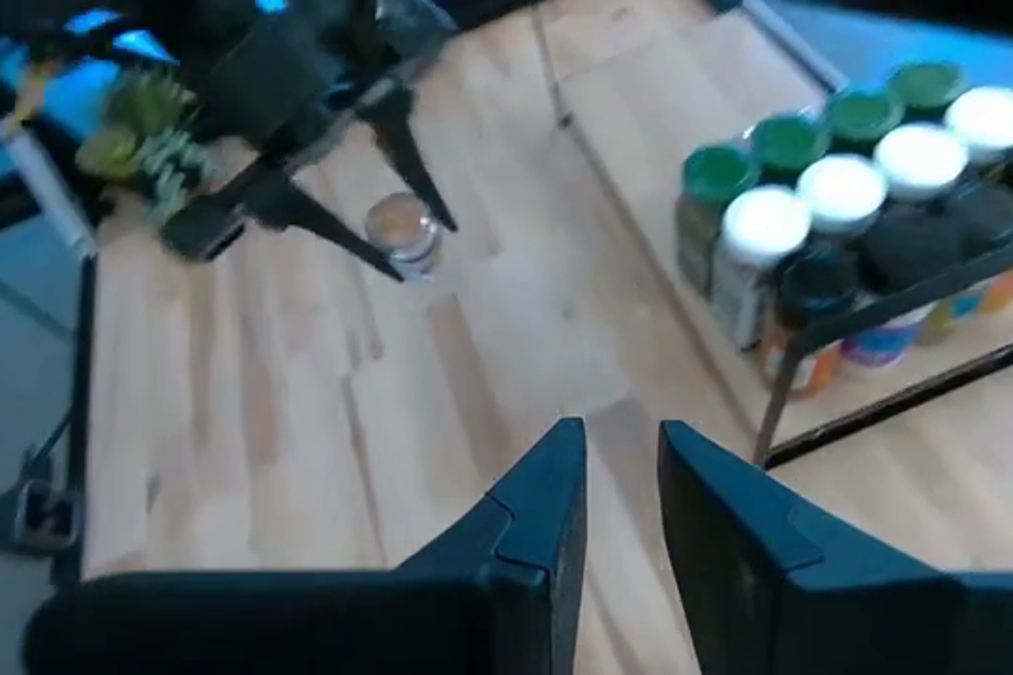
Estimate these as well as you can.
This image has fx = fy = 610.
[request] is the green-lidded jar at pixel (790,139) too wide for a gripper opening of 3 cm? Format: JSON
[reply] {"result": true}
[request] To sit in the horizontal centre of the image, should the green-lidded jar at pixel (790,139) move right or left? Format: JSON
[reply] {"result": "left"}
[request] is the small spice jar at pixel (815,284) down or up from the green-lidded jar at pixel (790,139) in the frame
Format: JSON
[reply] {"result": "down"}
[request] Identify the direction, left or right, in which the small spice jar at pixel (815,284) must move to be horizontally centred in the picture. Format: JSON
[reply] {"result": "left"}
